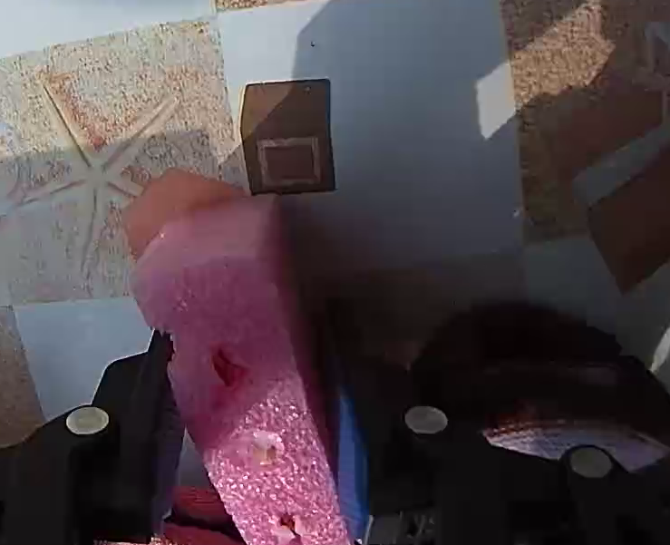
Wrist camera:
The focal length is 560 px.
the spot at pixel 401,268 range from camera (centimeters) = 10.7
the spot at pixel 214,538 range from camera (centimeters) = 11.5
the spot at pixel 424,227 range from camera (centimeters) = 10.4
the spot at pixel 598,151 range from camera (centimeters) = 9.9
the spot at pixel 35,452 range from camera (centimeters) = 6.7
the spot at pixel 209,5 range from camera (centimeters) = 9.1
